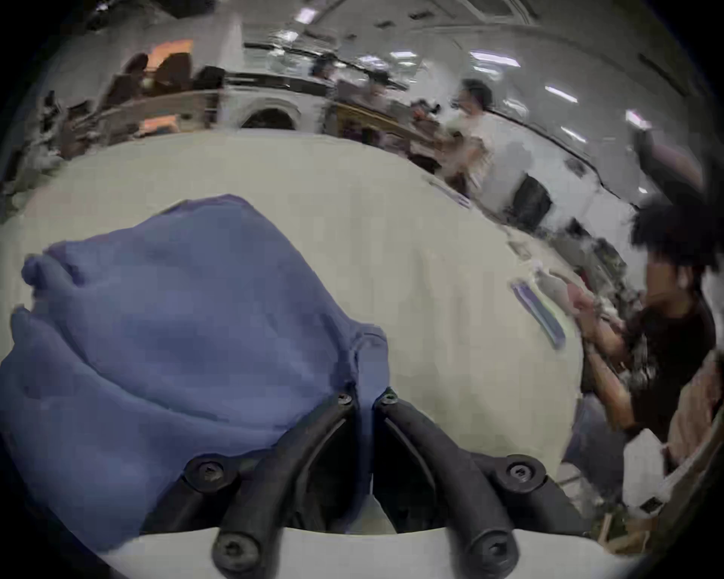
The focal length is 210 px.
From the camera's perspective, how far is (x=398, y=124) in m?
1.16

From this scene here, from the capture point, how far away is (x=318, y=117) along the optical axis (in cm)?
97.7

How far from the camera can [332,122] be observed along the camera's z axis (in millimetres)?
1060

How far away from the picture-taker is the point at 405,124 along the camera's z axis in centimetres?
118.8

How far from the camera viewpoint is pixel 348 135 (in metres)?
1.74

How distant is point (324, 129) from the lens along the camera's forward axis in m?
1.07
